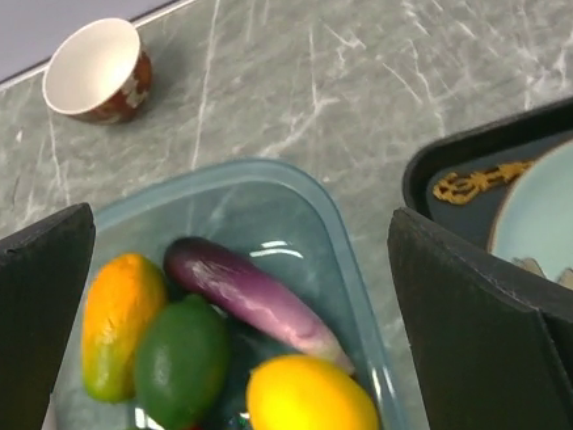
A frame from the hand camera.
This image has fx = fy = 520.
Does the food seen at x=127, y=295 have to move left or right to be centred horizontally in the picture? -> right
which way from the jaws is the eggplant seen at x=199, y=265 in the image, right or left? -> left
